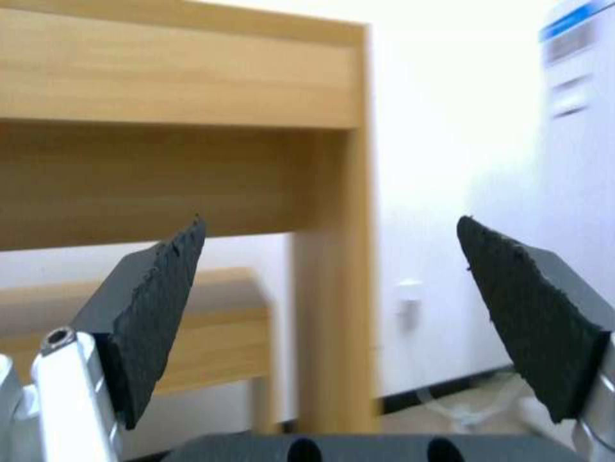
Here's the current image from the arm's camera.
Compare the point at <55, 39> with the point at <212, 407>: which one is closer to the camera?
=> The point at <55, 39>.
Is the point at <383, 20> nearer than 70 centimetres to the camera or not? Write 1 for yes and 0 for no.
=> 0
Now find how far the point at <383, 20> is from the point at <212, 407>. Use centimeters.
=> 121.4 centimetres.
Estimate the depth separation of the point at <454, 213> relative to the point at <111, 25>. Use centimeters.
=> 94.2 centimetres.
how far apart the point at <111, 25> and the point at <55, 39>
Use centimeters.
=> 5.3 centimetres.
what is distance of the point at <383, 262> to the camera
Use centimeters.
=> 120.5 centimetres.
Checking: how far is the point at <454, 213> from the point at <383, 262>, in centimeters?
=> 34.6 centimetres.
